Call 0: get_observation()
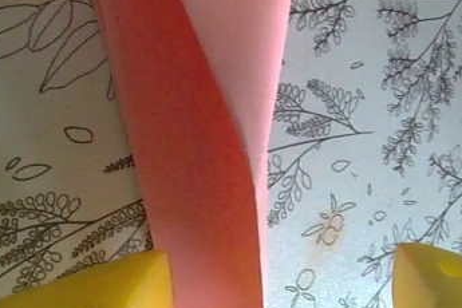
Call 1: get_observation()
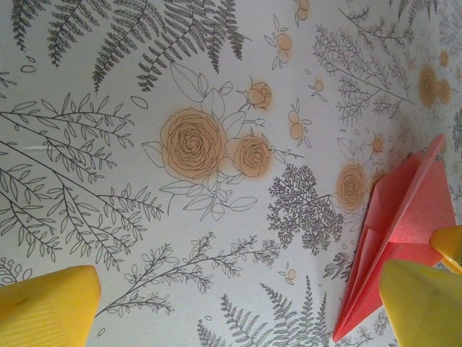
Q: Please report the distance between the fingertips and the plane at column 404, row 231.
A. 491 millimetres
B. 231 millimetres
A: B
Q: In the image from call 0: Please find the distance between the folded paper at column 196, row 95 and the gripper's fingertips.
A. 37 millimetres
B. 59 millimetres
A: A
